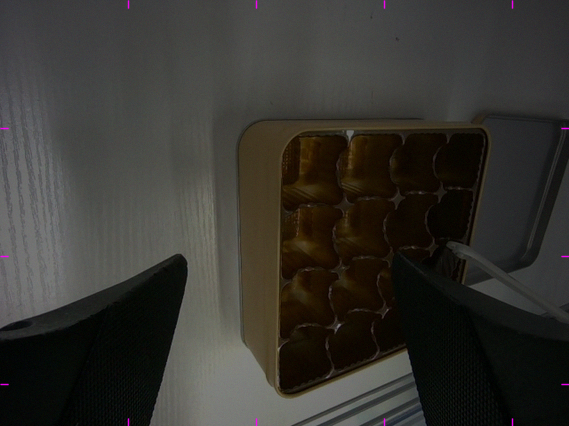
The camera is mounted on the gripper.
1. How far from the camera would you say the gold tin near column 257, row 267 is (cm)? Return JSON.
{"answer_cm": 21.6}
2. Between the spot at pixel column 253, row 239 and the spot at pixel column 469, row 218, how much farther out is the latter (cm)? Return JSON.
{"answer_cm": 5.2}
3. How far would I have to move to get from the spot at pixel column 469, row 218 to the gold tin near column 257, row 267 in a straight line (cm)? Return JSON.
{"answer_cm": 17.0}
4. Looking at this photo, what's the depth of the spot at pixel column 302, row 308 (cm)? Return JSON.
{"answer_cm": 24.4}
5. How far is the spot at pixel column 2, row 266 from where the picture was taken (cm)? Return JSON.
{"answer_cm": 17.9}
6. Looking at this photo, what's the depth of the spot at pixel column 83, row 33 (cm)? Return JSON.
{"answer_cm": 16.8}
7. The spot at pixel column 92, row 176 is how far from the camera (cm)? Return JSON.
{"answer_cm": 18.7}
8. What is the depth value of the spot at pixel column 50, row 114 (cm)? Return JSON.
{"answer_cm": 17.0}
